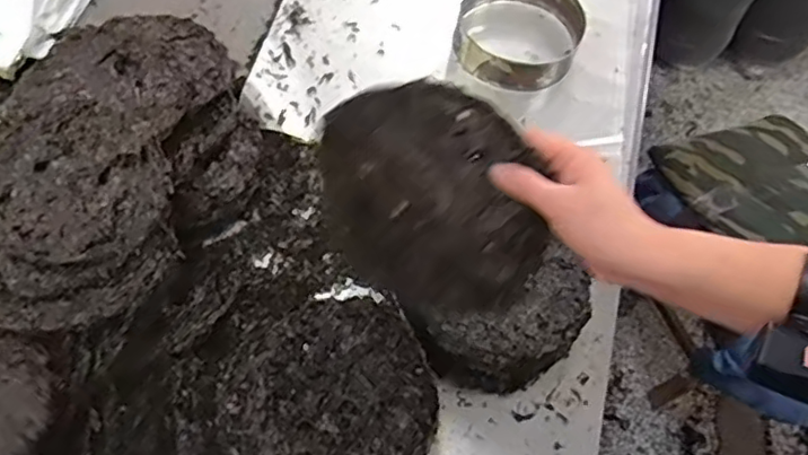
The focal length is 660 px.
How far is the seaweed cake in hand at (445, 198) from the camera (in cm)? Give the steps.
Endpoints: (439, 81), (439, 312)
Real size ≈ 18.0 cm
Apparent size = 312 - 81 = 231 px
Distance from the camera = focal length × real size / apparent size = 660 × 18.0 / 231 = 51.4 cm
